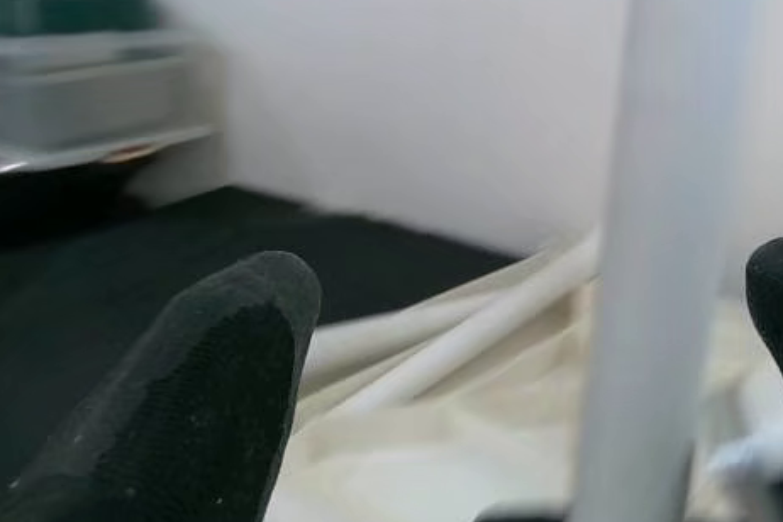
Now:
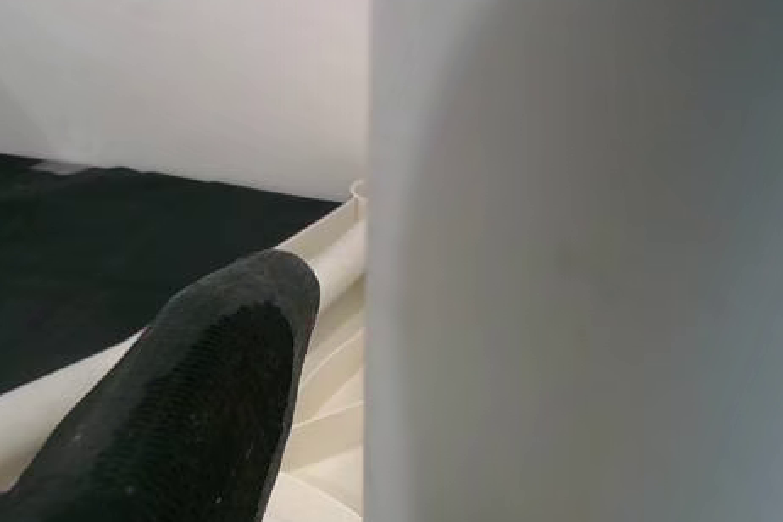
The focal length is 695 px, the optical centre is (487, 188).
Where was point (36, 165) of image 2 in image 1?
[300, 207]
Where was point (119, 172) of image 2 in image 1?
[359, 218]
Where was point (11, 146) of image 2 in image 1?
[287, 188]
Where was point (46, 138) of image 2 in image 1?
[313, 185]
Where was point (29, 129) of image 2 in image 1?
[303, 177]
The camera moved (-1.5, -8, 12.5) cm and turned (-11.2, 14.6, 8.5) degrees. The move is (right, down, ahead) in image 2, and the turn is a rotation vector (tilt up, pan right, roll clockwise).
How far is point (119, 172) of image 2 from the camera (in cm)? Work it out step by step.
In image 1: (359, 218)
Lens distortion: small
With the camera's turn undone = (359, 218) rotated by (11.2, -14.6, -8.5) degrees = (157, 112)
Shift in y = 112 - 172 = -60 px
Pixels from centre = 112 - 188 = -76 px
Depth = (focal length * move down - pixels from centre * move ahead) / shift = (695 * (-8) - (-76) * 12.5) / (-60) = (-5560 - (-950)) / (-60) = -4610 / (-60) = 76.8 cm
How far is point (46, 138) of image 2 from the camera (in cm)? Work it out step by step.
In image 1: (313, 185)
Lens distortion: small
With the camera's turn undone = (313, 185) rotated by (11.2, -14.6, -8.5) degrees = (93, 83)
Shift in y = 83 - 138 = -55 px
Pixels from centre = 83 - 188 = -105 px
Depth = (focal length * move down - pixels from centre * move ahead) / shift = (695 * (-8) - (-105) * 12.5) / (-55) = (-5560 - (-1312.5)) / (-55) = -4247.5 / (-55) = 77.2 cm
